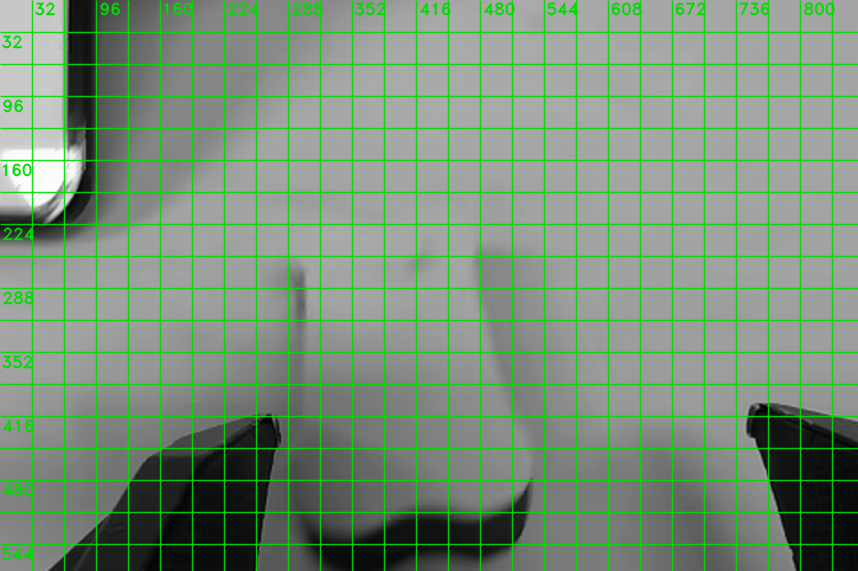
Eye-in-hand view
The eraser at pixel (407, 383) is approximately 32 mm in width.
